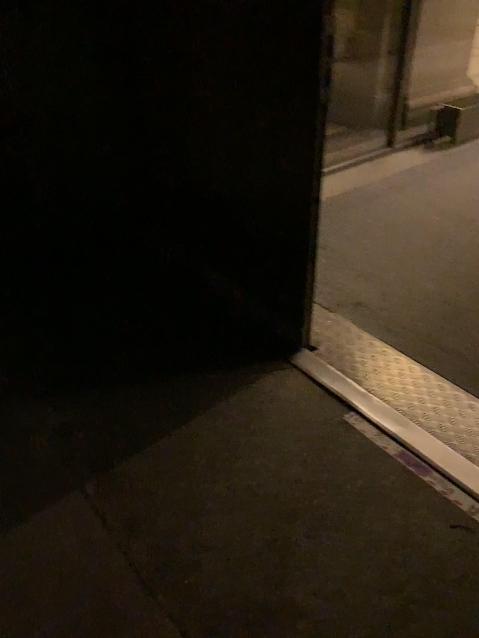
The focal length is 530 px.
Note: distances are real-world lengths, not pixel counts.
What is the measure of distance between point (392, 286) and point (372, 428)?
96 centimetres

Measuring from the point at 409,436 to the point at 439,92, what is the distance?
4.15 m

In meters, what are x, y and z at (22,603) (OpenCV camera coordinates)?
(-0.52, 0.70, 1.27)

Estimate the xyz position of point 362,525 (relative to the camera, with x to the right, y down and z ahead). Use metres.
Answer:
(0.32, 0.56, 1.38)

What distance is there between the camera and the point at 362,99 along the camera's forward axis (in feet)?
14.6

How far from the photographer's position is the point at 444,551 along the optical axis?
132 centimetres

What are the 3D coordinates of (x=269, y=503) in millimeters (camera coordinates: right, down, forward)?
(85, 525, 1451)

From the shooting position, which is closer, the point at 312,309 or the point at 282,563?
the point at 282,563

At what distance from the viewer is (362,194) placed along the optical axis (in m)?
3.29

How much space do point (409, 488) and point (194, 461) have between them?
62cm

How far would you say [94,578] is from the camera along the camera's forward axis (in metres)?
1.30

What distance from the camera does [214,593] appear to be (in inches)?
49.6

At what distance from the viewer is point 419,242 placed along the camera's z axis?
2.77m

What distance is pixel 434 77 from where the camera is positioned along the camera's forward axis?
15.4ft

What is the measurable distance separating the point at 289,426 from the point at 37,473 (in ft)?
2.53

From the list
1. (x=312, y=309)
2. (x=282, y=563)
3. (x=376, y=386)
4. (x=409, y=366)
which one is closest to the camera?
(x=282, y=563)

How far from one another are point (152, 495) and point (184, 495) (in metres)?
0.09

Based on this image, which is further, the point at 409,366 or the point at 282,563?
the point at 409,366

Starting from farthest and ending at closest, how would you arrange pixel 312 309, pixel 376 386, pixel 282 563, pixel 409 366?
pixel 312 309 > pixel 409 366 > pixel 376 386 > pixel 282 563

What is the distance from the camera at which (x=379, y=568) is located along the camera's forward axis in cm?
129

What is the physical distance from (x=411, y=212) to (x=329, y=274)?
885mm

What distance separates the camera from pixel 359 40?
14.0 feet
